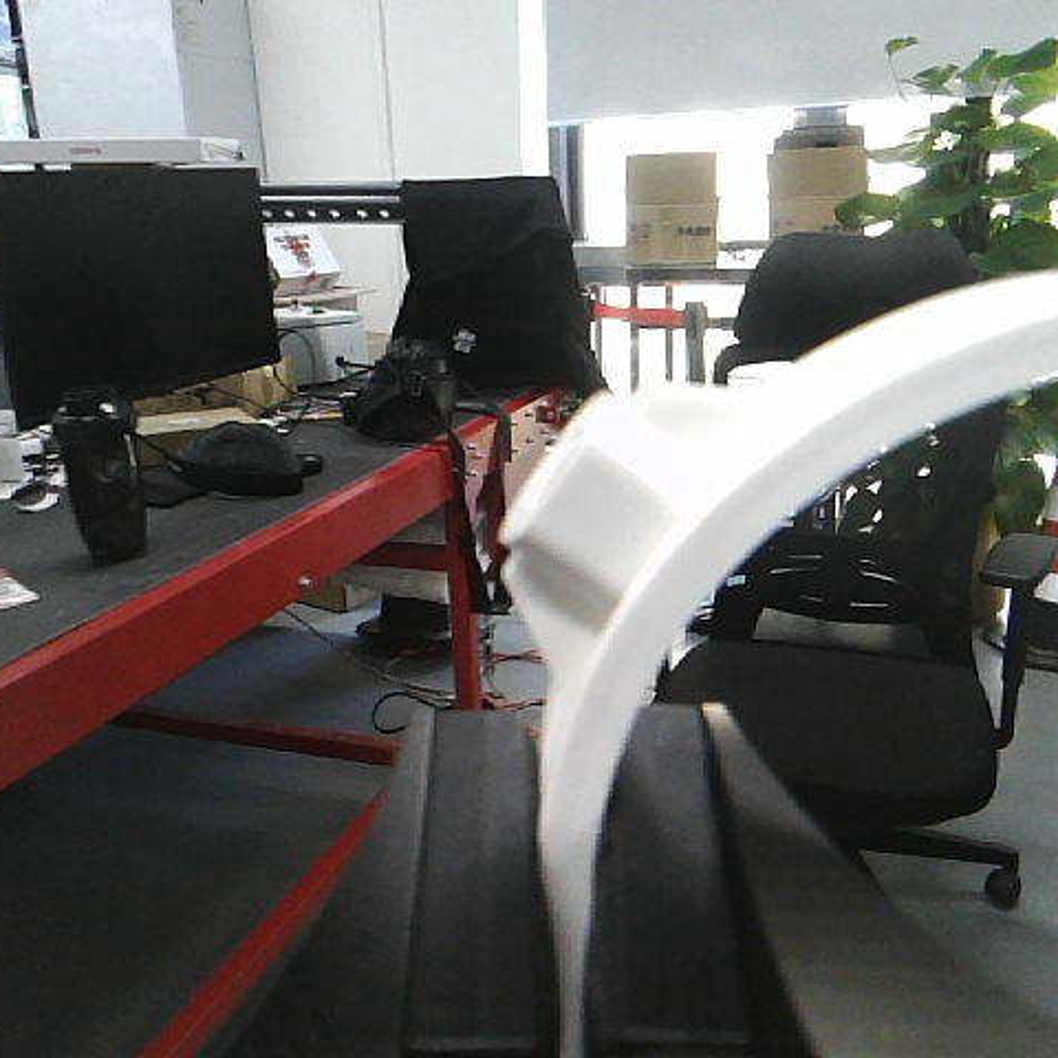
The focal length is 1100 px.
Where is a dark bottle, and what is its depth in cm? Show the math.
Position in the image: (102, 474)
Edges: (86, 388), (117, 563)
Span in pixels = sqrt((117 - 86)^2 + (563 - 388)^2) = 178 px
Physical span ≈ 21.5 cm
Distance from the camera = focal length * physical span / span in pixels = 1100 * 21.5 / 178 = 132.9 cm
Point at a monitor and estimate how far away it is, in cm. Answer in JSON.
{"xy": [128, 285], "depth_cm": 151.5}
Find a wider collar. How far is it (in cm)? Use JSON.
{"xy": [611, 497], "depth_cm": 8.9}
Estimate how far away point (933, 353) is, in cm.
8.0
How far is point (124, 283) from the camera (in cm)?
150.5
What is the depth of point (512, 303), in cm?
219.5
